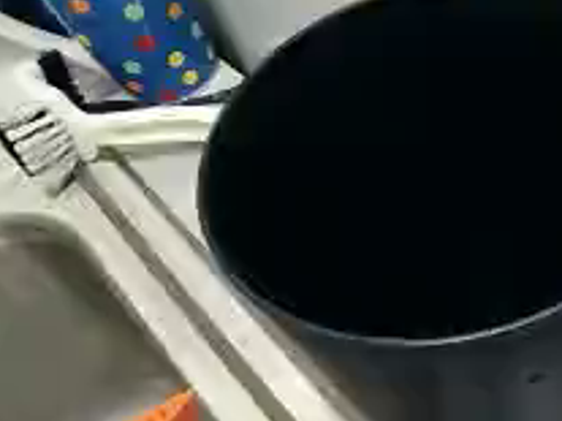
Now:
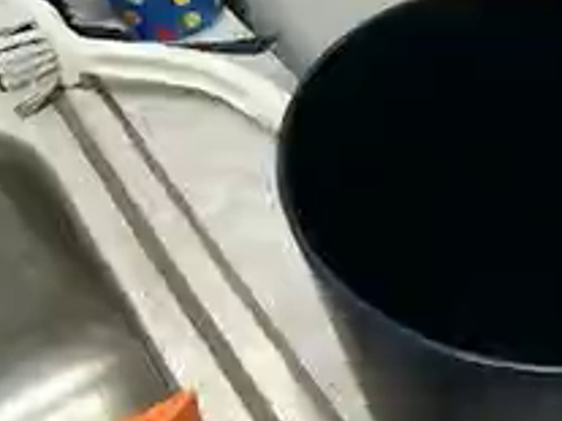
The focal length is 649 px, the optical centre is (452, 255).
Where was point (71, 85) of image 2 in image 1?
[91, 160]
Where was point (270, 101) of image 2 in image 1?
hidden
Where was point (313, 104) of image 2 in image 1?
[235, 136]
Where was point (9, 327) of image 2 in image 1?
[76, 393]
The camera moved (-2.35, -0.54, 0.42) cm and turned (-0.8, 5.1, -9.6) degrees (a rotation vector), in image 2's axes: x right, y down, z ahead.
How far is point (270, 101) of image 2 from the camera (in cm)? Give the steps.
Same point in image 1: hidden, so can't triangulate
Estimated depth ~ 32.2 cm
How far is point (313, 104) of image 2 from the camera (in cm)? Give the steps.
Same point in image 1: (235, 136)
Lens distortion: small
Without the rotation = (235, 136) rotated by (0.8, -5.1, 9.6) degrees = (193, 82)
Disparity in x = 193 - 313 = -120 px
Pixels from centre = 193 - 452 = -259 px
Depth = (focal length * move right - pixels from centre * move ahead) / disparity = (649 * (-2.35) - (-259) * 0.42) / (-120) = (-1525.15 - (-108.78)) / (-120) = -1416.37 / (-120) = 11.8 cm
